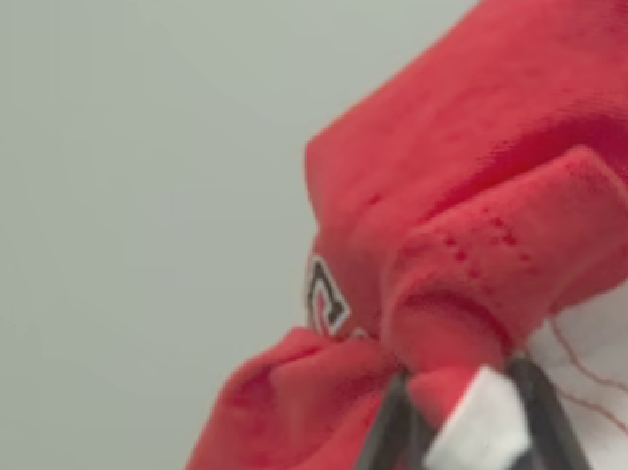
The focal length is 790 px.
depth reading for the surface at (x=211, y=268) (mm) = 630
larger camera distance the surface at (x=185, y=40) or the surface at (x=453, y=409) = surface at (x=185, y=40)
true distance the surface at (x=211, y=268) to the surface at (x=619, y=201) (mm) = 557
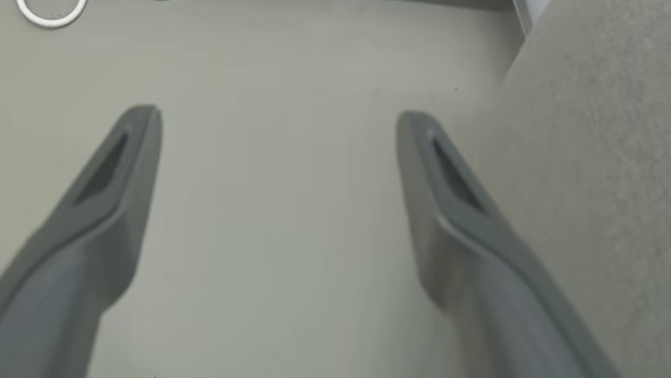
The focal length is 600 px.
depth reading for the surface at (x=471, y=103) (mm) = 574
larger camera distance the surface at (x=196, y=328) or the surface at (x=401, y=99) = surface at (x=401, y=99)
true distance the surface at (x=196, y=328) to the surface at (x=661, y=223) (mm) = 320
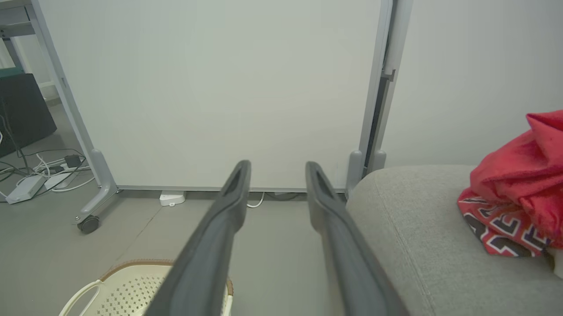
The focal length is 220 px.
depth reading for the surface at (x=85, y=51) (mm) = 631
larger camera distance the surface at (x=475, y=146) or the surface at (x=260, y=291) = surface at (x=475, y=146)
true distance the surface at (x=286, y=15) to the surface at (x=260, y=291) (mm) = 737
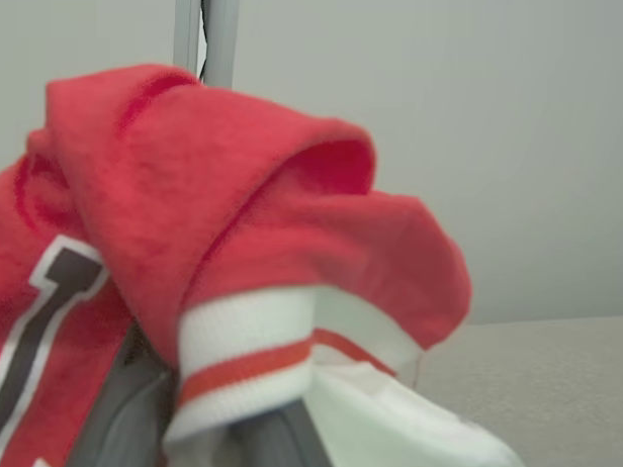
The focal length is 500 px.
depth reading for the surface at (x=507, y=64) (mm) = 808
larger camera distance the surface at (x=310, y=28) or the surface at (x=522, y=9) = surface at (x=522, y=9)
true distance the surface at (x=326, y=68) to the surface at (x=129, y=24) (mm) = 262
